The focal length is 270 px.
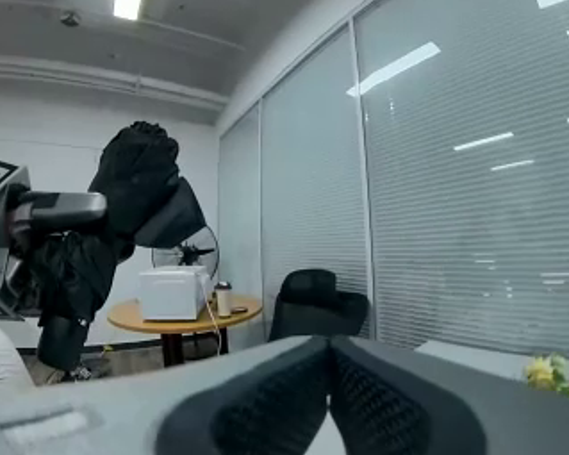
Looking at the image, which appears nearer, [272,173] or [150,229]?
[150,229]

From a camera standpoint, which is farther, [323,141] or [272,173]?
[272,173]

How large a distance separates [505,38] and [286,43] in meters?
1.763

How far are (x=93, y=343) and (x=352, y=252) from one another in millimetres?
3040

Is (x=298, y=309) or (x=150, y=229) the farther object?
(x=298, y=309)

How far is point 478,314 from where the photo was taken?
771mm

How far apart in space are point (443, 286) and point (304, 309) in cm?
68.8

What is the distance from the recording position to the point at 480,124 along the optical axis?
75.0cm

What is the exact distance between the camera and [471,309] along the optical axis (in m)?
0.796

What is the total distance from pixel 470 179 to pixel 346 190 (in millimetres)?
641

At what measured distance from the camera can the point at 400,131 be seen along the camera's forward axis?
1056mm

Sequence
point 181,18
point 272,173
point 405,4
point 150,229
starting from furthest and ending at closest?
1. point 181,18
2. point 272,173
3. point 405,4
4. point 150,229

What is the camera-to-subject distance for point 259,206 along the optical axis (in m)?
2.234

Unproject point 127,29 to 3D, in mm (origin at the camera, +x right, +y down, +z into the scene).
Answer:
(-1928, -2234, 2521)

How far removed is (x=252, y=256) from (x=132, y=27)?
2950 mm

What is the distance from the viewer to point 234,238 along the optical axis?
273.5 cm

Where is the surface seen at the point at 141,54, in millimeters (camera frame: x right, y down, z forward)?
(-1813, -2043, 2786)

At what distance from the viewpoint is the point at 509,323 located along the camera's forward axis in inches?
26.72

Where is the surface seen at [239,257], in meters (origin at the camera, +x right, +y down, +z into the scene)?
(-0.428, 0.291, 2.602)

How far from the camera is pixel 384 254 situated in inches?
44.92

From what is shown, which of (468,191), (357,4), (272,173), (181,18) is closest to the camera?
(468,191)

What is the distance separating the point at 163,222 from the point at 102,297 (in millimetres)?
94

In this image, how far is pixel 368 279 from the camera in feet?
3.965
